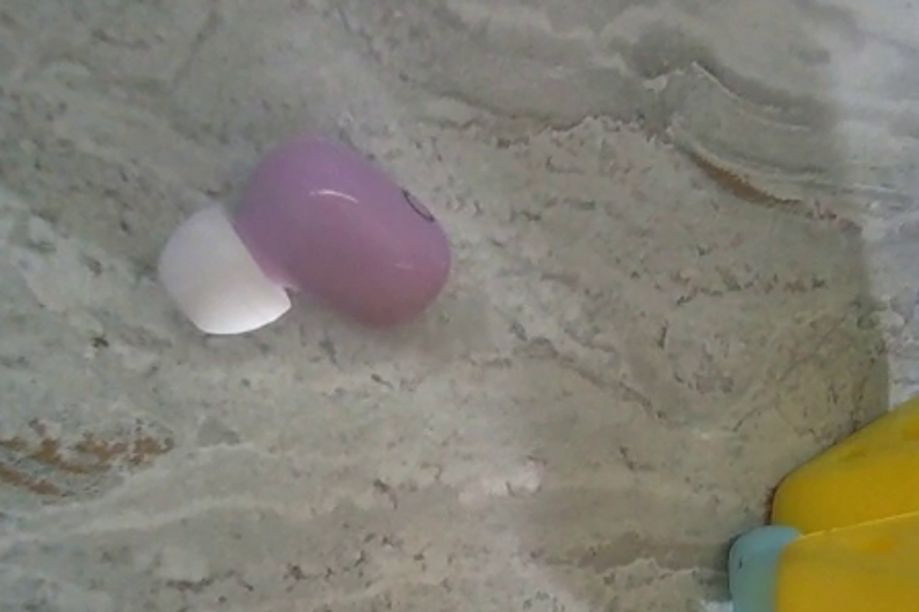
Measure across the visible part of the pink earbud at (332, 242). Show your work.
True size: about 2.3 cm
Endpoints: (222, 333), (401, 187)
Apparent size = sqrt((401 - 222)^2 + (333 - 187)^2) = 231 px
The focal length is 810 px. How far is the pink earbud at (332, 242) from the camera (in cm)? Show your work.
Distance = focal length * true size / apparent size = 810 * 2.3 / 231 = 8.1 cm
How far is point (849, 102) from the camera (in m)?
0.126
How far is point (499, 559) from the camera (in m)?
0.110
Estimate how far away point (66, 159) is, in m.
0.075
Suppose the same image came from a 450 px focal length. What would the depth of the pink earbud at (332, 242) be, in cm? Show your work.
Distance = focal length * true size / apparent size = 450 * 2.3 / 231 = 4.5 cm
